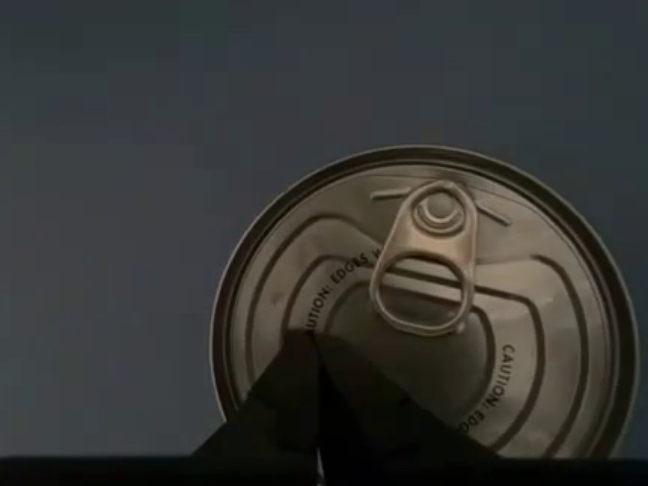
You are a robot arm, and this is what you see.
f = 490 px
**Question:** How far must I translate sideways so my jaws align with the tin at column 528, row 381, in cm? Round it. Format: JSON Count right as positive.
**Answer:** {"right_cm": 5}

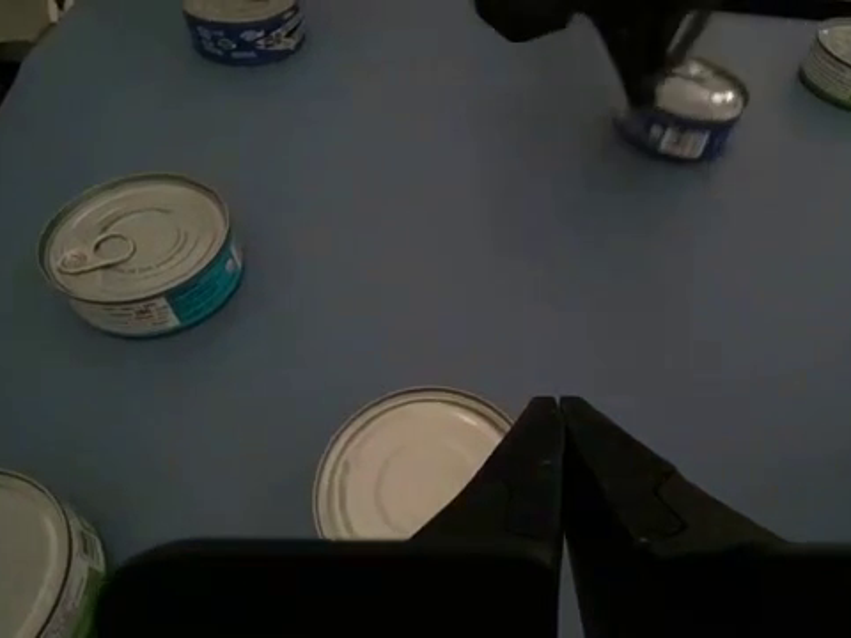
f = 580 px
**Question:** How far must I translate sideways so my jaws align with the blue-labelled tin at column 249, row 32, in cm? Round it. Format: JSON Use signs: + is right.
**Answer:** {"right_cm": -19}

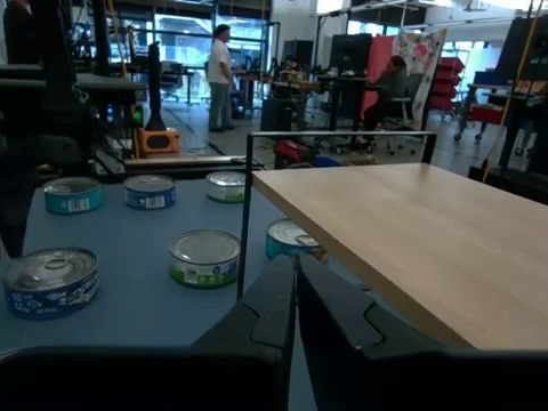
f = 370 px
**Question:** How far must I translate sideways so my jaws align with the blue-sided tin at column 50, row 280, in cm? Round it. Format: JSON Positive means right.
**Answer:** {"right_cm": -21}

